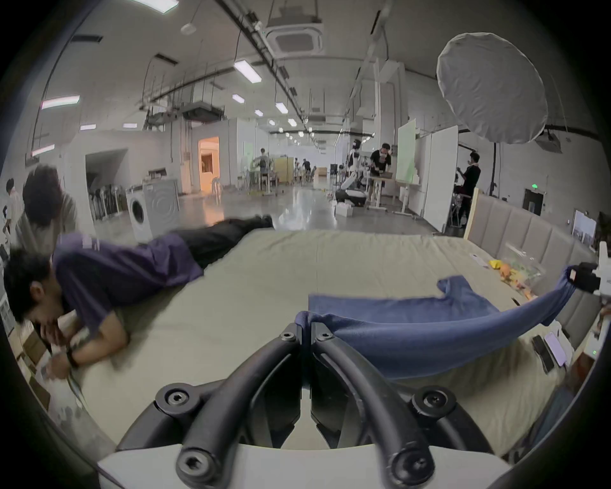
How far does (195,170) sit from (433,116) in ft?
31.721

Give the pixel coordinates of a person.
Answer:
[108, 273]

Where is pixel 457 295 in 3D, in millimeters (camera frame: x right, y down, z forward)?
(539, 180, 481)

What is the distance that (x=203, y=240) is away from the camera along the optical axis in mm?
690

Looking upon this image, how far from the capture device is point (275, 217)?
3.222 metres

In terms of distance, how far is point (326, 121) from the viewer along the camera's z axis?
6.370 metres

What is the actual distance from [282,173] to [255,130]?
7.687 feet

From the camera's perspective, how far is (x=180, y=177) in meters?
5.571

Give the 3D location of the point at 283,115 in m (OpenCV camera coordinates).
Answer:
(-0.912, -5.309, 6.136)

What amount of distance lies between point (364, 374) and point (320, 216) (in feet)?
10.719

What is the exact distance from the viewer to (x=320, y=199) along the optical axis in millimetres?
4674

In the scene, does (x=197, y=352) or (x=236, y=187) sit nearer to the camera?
(x=197, y=352)

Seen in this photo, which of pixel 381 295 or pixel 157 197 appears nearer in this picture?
pixel 381 295

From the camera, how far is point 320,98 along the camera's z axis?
18.920ft

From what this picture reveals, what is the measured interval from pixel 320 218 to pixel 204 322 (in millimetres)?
2895

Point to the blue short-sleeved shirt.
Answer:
(414, 335)

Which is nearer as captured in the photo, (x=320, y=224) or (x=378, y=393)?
(x=378, y=393)

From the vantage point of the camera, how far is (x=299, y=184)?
6704 millimetres

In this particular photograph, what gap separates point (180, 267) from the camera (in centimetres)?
53.6
